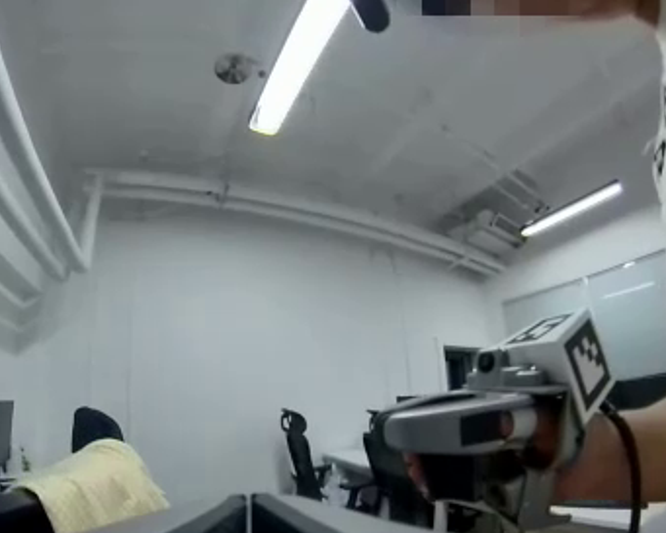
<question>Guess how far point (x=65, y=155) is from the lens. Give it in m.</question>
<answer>1.839 meters</answer>
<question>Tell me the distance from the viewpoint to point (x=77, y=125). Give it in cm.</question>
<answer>172.8 centimeters</answer>
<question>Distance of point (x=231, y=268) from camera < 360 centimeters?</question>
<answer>yes</answer>
